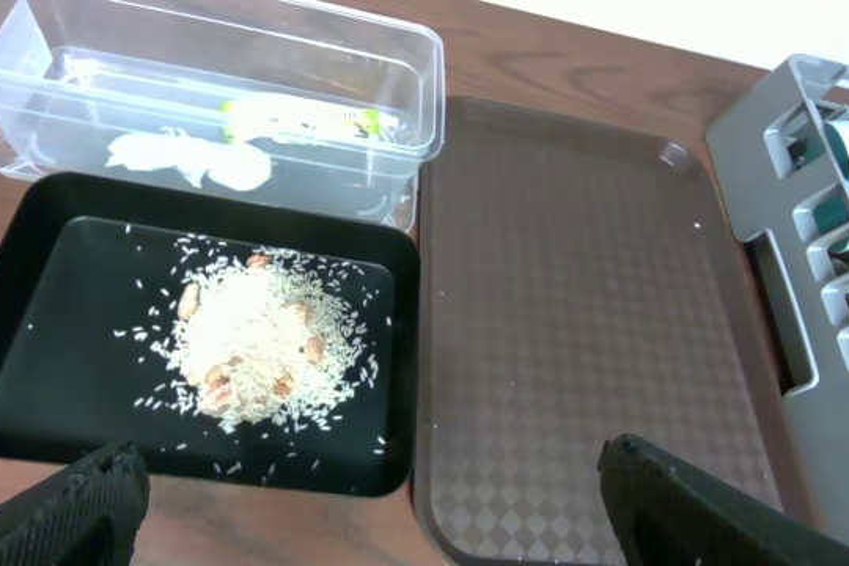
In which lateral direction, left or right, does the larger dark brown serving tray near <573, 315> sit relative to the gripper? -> right
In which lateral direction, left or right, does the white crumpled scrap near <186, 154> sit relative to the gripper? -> left
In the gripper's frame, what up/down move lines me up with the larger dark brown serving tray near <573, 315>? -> down by 13.5 cm
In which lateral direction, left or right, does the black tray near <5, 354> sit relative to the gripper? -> left
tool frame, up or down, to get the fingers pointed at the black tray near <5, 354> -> down
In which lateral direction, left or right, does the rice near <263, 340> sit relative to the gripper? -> left
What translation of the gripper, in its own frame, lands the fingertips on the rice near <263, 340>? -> left by 7.4 cm, down by 11.8 cm, forward by 23.0 cm
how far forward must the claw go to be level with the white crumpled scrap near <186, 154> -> roughly 29.6 cm
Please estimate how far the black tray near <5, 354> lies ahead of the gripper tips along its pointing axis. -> roughly 19.8 cm
